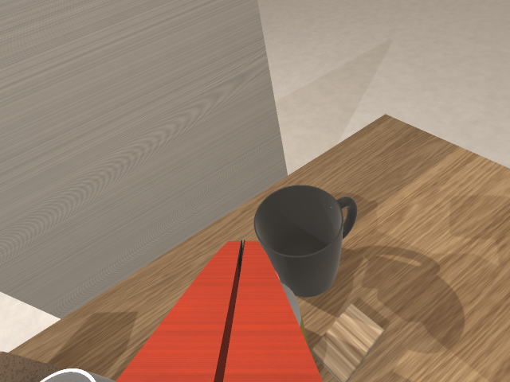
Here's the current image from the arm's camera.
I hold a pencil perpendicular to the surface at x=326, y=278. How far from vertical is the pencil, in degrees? 86
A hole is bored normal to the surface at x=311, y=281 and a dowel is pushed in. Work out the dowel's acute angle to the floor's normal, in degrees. 87
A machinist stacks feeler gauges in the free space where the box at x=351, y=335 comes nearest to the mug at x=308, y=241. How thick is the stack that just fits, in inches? 1.0
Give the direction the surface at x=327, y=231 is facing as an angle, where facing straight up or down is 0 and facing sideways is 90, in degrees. 86
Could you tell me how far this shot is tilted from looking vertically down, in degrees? 44
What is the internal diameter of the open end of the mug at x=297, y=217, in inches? 2.8
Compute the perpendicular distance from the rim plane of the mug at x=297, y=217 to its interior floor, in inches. 3.3
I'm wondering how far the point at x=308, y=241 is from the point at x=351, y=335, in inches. 4.1
